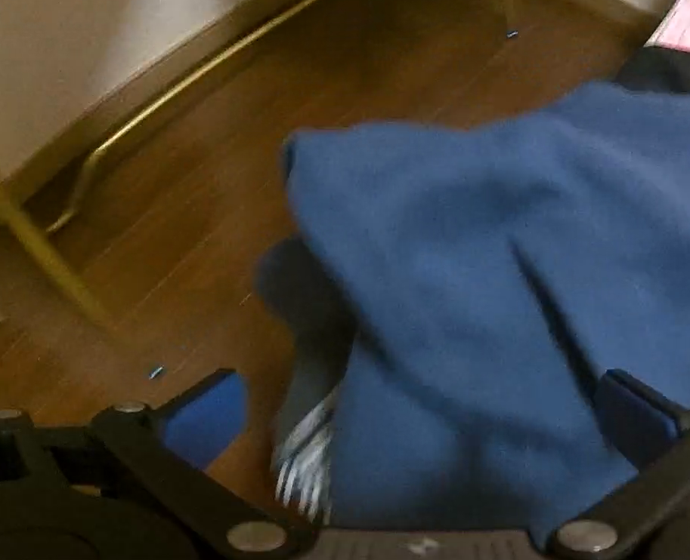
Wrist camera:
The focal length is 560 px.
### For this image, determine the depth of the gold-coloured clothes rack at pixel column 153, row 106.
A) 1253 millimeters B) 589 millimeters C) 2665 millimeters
A) 1253 millimeters

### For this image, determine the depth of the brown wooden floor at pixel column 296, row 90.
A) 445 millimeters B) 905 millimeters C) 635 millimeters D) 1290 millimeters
D) 1290 millimeters

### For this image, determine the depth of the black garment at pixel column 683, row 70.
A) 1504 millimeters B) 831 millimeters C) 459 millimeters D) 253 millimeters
C) 459 millimeters

